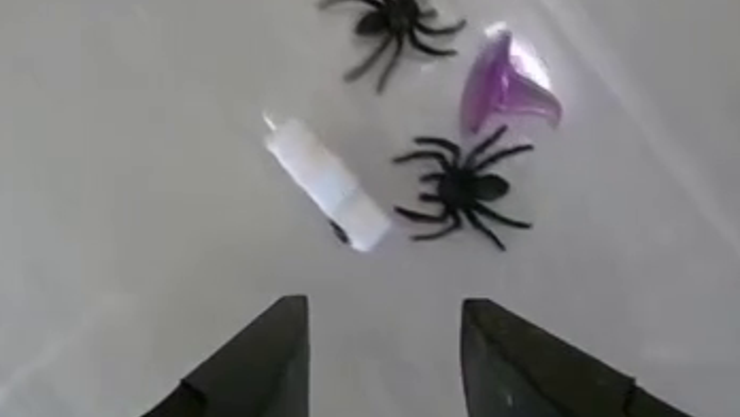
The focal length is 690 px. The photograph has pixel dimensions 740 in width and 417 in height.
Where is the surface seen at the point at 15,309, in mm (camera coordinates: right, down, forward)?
(-91, 26, 170)

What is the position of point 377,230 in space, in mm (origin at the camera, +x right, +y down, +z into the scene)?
(1, 5, 167)

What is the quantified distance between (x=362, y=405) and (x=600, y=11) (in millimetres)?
110

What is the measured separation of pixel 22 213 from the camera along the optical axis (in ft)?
0.555

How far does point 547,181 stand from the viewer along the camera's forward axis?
0.547 feet

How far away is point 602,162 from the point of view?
6.55 inches

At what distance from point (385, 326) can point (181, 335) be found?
0.167 feet

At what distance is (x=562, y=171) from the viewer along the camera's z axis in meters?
0.167

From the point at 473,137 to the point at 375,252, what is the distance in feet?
0.118

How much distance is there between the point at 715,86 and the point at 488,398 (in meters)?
0.111

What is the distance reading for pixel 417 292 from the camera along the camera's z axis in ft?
0.550

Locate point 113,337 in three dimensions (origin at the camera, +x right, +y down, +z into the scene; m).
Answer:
(-0.065, 0.032, 0.169)

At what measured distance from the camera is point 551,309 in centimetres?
16.7

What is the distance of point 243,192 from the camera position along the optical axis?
0.551ft

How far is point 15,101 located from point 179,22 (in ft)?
0.153

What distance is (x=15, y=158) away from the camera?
0.169 meters

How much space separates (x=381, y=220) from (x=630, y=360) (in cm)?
6.8

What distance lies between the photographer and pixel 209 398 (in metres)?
0.070
